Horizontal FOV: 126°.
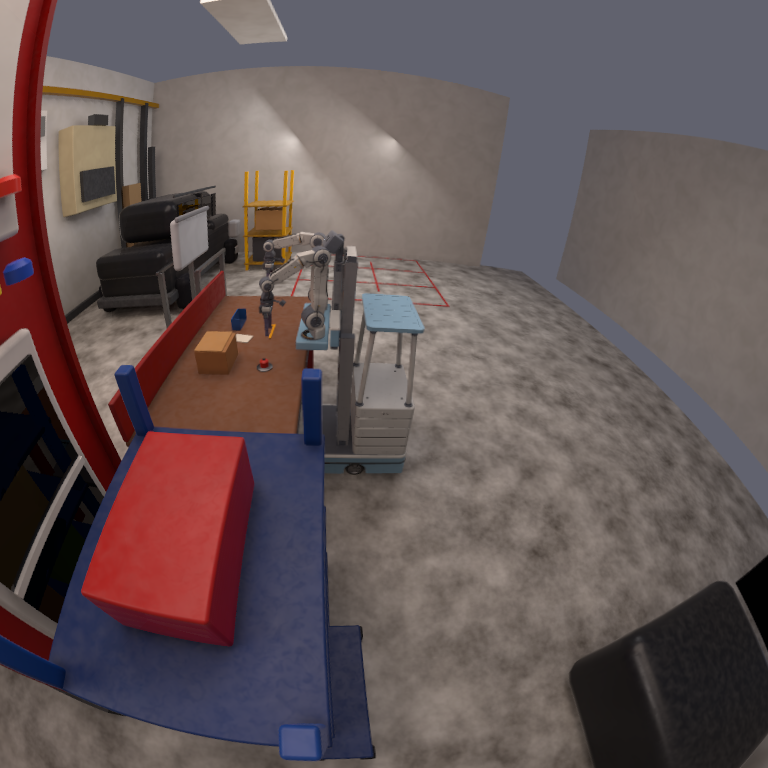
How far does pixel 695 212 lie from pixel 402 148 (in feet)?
19.041

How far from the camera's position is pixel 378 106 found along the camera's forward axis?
5.542 m

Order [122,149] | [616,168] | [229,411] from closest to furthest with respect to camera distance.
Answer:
[229,411] < [122,149] < [616,168]

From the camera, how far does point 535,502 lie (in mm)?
2334

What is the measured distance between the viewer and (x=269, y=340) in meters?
2.089

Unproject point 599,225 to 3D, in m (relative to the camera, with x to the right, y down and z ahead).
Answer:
(4.918, -3.617, 6.373)

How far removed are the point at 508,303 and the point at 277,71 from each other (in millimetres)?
6598

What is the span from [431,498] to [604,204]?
302.94 inches

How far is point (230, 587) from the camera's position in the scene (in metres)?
0.630

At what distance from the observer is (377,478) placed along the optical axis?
2416mm

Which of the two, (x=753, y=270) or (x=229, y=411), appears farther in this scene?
(x=753, y=270)

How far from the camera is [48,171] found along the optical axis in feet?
8.606

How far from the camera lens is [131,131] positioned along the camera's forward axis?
4.303 metres

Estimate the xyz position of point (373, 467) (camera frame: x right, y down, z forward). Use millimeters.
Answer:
(-72, 573, 2357)

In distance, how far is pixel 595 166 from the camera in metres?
6.097

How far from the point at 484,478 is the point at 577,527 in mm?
822

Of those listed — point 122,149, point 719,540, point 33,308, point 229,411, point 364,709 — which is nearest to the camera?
point 33,308

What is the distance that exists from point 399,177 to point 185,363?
21.345 ft

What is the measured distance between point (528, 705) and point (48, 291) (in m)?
2.829

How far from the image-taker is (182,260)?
3042mm

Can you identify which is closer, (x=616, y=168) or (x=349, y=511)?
(x=349, y=511)

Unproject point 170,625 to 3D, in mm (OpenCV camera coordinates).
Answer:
(-419, 474, 481)

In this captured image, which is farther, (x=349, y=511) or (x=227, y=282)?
(x=227, y=282)
